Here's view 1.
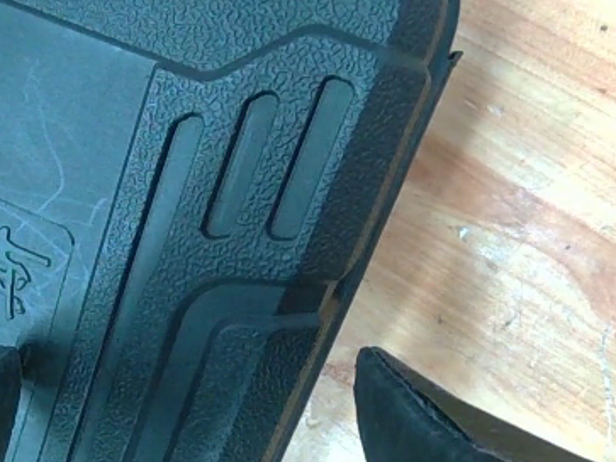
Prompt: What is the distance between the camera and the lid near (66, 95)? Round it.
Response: 0.13 m

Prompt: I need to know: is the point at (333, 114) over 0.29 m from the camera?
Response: no

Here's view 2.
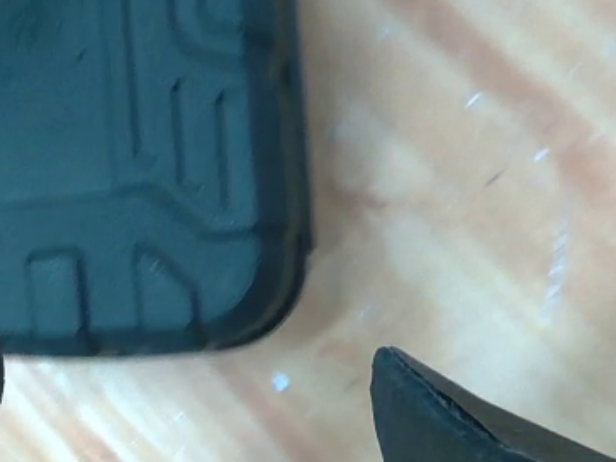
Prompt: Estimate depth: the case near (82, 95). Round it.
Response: 0.18 m

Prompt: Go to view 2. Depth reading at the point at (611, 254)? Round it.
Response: 0.24 m

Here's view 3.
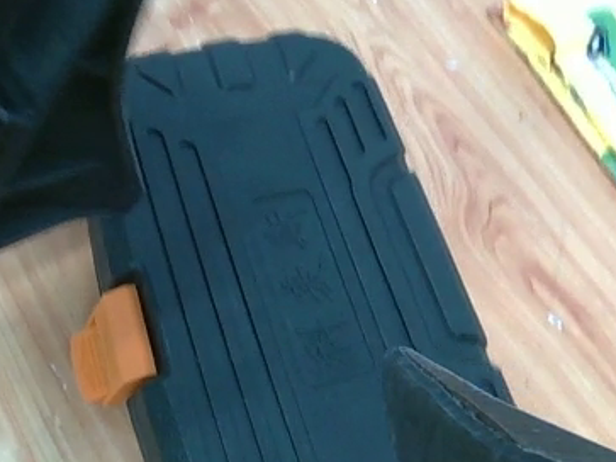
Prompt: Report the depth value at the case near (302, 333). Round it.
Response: 0.25 m

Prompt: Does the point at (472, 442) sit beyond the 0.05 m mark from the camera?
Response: yes

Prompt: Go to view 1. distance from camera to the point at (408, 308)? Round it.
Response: 0.20 m

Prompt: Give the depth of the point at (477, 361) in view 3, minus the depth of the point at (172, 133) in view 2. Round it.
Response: 0.09 m

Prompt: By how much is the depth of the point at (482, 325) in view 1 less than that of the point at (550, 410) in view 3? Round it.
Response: 0.15 m

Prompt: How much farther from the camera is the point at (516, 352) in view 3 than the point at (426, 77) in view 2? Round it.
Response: 0.11 m

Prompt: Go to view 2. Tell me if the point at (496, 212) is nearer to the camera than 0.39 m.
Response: yes

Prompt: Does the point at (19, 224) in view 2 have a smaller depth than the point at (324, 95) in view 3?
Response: yes

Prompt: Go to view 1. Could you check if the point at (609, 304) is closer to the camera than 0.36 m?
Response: yes

